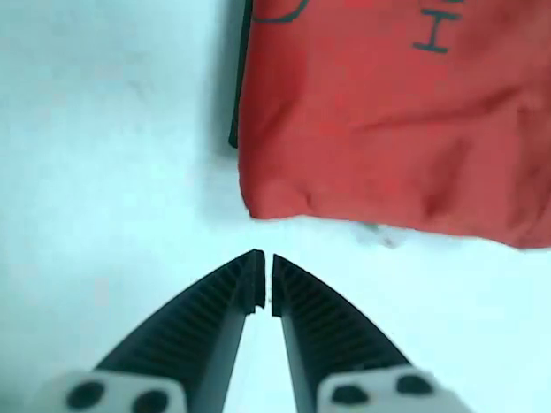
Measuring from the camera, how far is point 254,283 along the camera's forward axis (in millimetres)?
128

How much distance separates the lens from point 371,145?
0.171 m

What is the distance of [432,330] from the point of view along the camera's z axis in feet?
0.794

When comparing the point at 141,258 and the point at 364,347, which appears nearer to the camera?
the point at 364,347

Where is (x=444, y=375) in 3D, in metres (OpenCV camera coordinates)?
(0.107, 0.107, 0.251)

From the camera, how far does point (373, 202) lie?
178 millimetres

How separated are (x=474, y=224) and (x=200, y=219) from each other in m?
0.137

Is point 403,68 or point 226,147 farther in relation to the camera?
point 226,147

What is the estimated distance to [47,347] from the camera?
0.232 m

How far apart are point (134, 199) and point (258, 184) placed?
3.15 inches

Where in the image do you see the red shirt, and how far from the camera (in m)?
[394,110], 0.169 m

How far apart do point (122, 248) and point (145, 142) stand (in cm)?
5.9

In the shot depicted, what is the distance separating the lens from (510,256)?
233mm

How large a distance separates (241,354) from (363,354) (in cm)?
16.7

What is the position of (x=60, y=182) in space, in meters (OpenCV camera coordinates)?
(-0.110, -0.012, 0.209)

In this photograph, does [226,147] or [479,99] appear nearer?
[479,99]

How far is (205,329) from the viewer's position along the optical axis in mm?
97

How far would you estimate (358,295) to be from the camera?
23.4 centimetres
